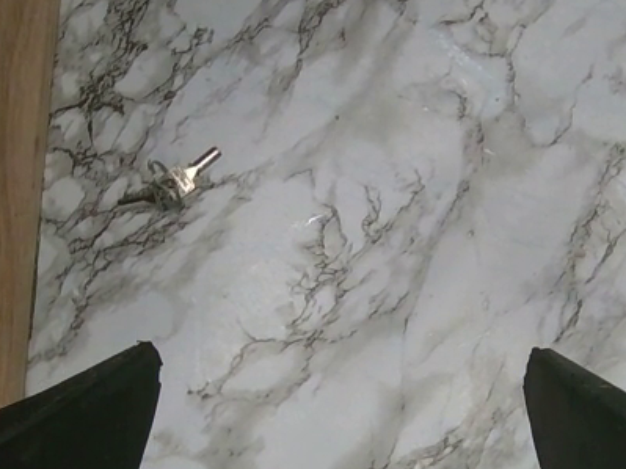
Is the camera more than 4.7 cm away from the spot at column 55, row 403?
Yep

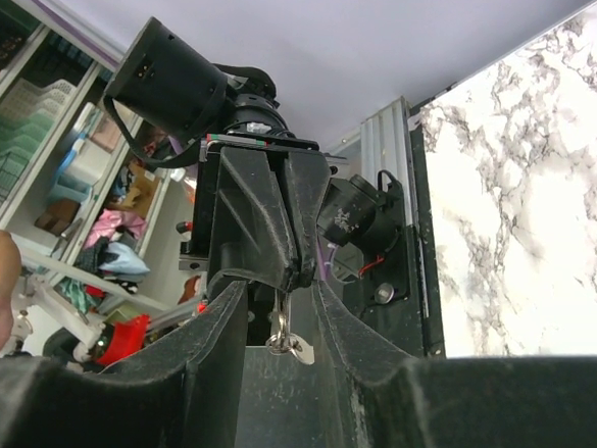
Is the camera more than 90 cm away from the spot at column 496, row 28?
Nope

